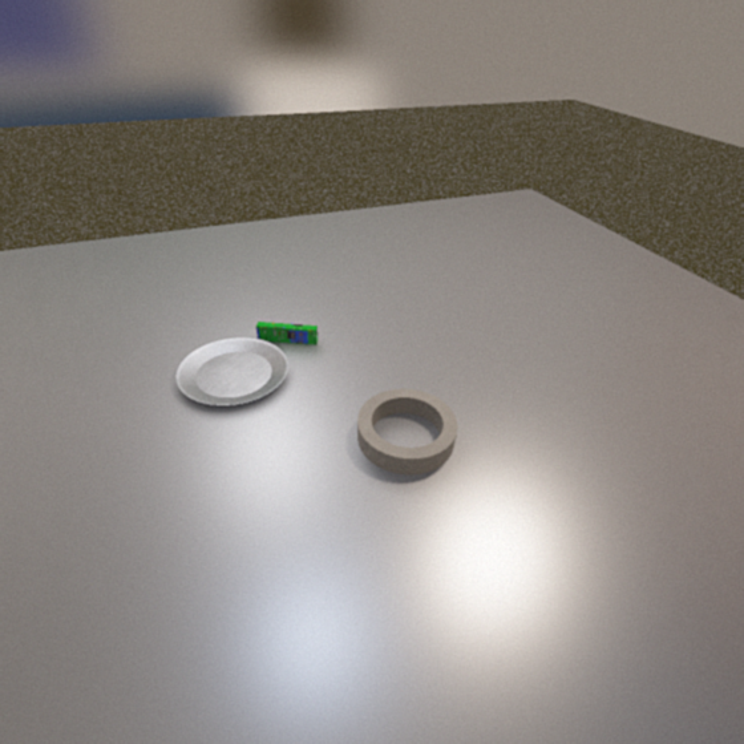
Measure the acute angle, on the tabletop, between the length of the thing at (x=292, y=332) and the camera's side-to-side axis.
5°
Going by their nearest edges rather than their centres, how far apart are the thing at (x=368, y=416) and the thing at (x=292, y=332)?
14.7 cm
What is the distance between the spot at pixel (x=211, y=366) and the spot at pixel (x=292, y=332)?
11.1 cm
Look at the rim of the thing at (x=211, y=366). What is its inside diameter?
13.0 cm
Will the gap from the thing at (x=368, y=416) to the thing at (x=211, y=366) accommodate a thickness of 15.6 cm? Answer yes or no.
no
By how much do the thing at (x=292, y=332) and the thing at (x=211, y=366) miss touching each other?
0.8 cm
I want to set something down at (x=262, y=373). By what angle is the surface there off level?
1°
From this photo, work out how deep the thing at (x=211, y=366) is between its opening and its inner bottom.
0.7 cm
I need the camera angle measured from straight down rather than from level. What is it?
52°
